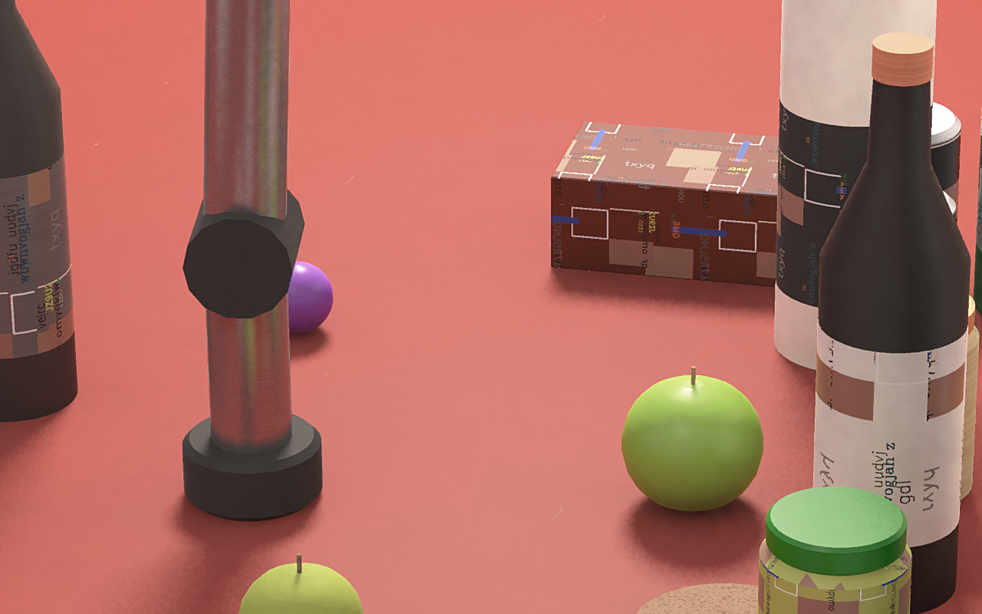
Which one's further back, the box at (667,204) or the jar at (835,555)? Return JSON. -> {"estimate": "box"}
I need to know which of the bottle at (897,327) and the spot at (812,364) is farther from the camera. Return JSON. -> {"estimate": "spot at (812,364)"}
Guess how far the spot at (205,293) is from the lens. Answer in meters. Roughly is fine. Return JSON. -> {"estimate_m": 2.1}
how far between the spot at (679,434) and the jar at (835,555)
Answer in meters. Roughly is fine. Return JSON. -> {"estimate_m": 0.3}
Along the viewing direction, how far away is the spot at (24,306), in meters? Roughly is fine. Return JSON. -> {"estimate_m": 2.2}
